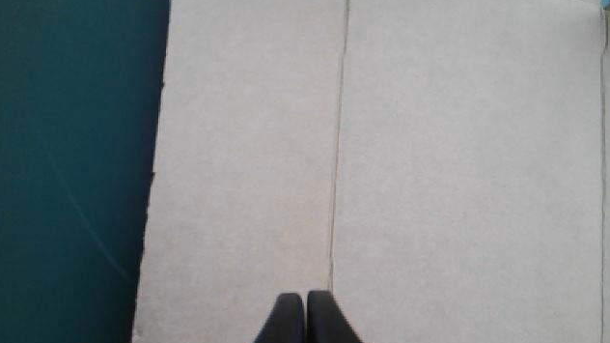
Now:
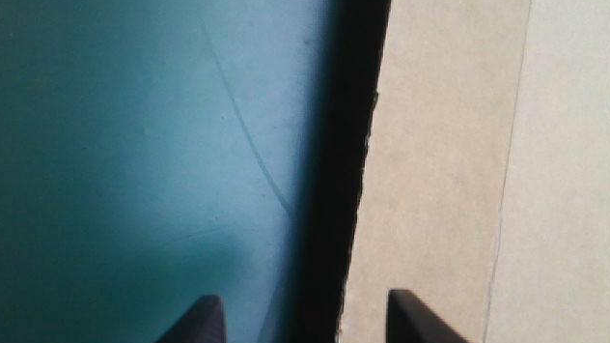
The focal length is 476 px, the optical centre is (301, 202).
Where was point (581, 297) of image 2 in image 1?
[419, 312]
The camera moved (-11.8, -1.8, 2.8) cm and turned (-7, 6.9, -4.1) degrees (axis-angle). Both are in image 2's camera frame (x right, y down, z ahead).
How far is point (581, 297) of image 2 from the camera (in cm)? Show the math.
In image 1: (419, 312)
Lens distortion: small
Corrected for the turn = (419, 312) rotated by (7, -6.9, 4.1) degrees = (352, 256)
Parallax in x = 352 - 581 = -229 px
Pixels from centre = 352 - 301 = 51 px
Depth = (focal length · move right - pixels from centre · move ahead) / parallax = (476 · (-11.8) - 51 · 2.8) / (-229) = (-5616.8 - 142.8) / (-229) = -5759.6 / (-229) = 25.2 cm
